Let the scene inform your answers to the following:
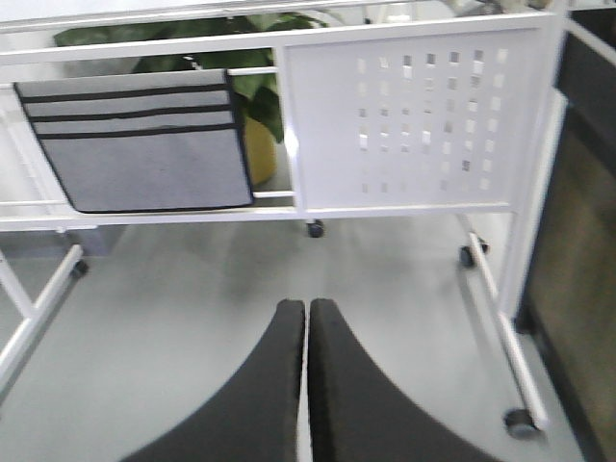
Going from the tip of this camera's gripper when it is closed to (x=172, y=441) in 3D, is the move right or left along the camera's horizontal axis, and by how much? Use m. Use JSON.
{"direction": "left", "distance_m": 0.017}

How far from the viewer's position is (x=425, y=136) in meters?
0.922

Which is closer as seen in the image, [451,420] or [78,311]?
[451,420]

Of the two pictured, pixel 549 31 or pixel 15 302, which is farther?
pixel 15 302

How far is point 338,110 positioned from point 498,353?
748 mm

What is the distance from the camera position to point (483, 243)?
1.459 m

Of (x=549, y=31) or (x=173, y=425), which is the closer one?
(x=549, y=31)

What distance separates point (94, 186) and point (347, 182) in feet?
1.766

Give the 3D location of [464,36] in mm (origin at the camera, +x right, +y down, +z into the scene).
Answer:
(264, -302, 804)

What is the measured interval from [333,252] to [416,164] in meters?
0.648

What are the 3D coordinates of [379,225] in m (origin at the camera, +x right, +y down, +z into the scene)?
(0.253, 0.035, 1.653)

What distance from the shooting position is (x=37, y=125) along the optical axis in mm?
943

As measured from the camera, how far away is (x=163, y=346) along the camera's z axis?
1277 mm

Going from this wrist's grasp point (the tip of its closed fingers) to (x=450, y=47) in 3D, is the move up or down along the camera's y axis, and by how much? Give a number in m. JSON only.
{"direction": "up", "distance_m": 0.317}

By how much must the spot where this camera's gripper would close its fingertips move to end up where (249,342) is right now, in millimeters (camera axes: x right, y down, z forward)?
(-153, 309, 1154)

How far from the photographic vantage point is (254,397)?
7.5 centimetres

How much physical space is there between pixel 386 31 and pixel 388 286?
0.811 meters

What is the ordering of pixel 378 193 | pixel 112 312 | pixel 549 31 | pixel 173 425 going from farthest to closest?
pixel 112 312
pixel 173 425
pixel 378 193
pixel 549 31

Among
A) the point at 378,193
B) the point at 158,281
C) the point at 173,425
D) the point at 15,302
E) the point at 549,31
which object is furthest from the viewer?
the point at 158,281

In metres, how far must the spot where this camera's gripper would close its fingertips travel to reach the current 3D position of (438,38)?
0.795

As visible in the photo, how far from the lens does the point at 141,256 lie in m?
1.594

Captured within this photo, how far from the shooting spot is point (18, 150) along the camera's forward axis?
49.93 inches

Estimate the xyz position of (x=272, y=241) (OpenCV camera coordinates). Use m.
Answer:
(-0.116, 0.087, 1.621)

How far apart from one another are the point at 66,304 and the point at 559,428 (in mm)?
1334

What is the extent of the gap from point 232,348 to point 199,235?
530 mm

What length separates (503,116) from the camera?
88.5 centimetres

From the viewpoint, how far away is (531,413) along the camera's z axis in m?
1.018
